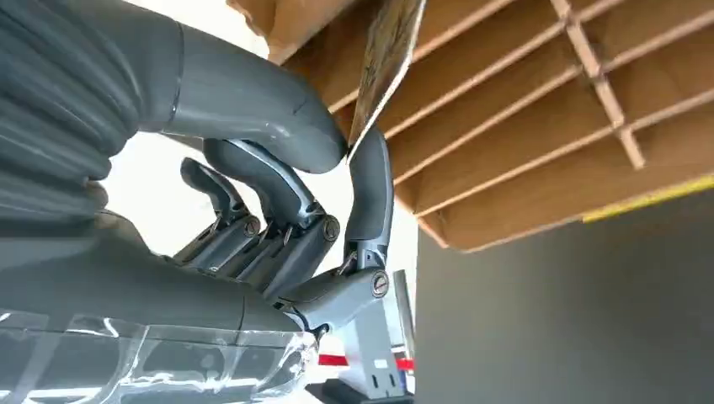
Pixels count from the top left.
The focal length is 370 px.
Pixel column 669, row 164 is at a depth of 0.154 m.
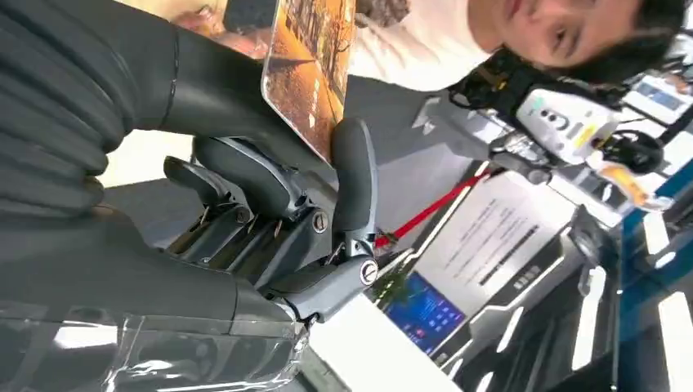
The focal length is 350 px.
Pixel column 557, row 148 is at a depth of 1.413 m.
